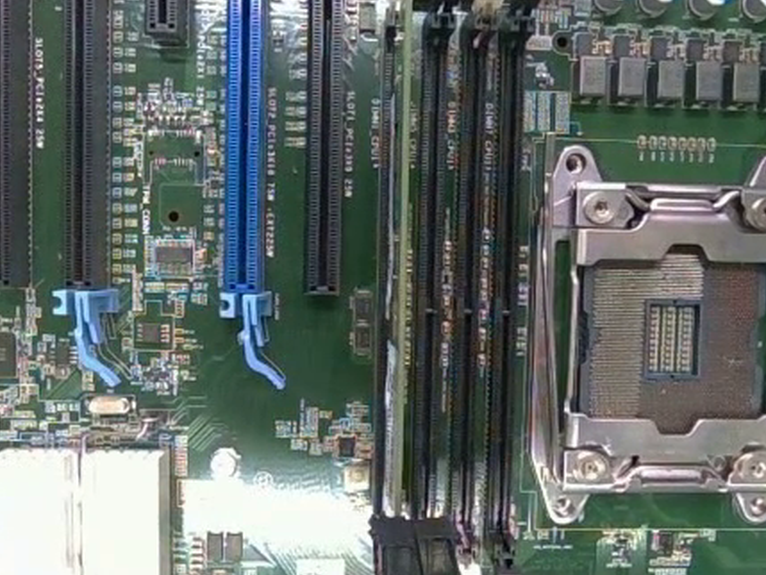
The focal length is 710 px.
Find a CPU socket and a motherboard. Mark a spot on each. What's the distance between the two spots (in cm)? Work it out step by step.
CPU socket: at (674, 374), depth ≈ 19.3 cm
Motherboard: at (268, 220), depth ≈ 18.8 cm
Offset in the image plane ≈ 11.8 cm
Depth offset = 19.3 - 18.8 = 0.5 cm
Straight-line distance = √(offset in the image plane² + depth offset²) = √(11.8² + 0.5²) = 11.8 cm
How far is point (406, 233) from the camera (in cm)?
18.5
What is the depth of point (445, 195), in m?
0.188
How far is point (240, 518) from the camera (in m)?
0.193
